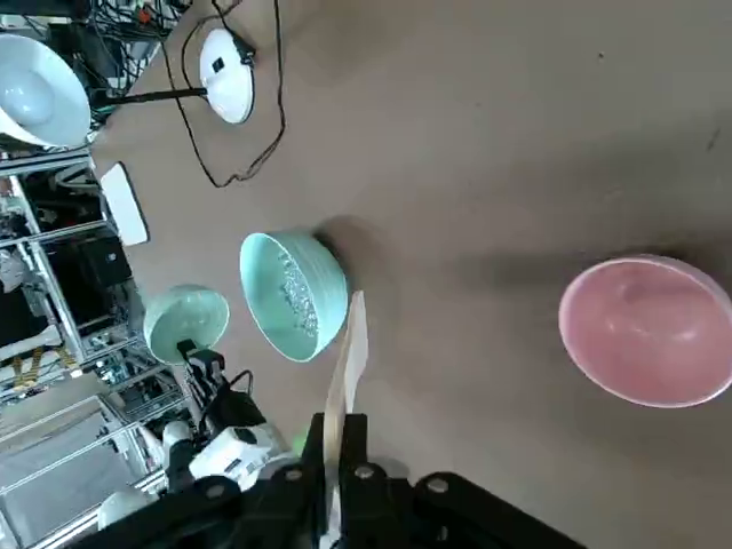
Input: Is pixel x=463, y=156 located more distant from the camera compared to pixel x=611, y=30? True or false?
Output: true
Input: which one is more distant pixel x=156, y=334 or pixel x=463, y=343
Tell me briefly.
Output: Of pixel x=156, y=334 and pixel x=463, y=343, the one farther from the camera is pixel x=156, y=334.
Input: Which is nearer in depth, pixel x=209, y=33 or pixel x=501, y=111? Tell me briefly.
Output: Checking pixel x=209, y=33 against pixel x=501, y=111, the one with less depth is pixel x=501, y=111.
Input: Compute the depth of pixel x=588, y=62 in camera coordinates. [cm] Tell me briefly.
Output: From where the picture was taken, pixel x=588, y=62 is about 34.1cm away.
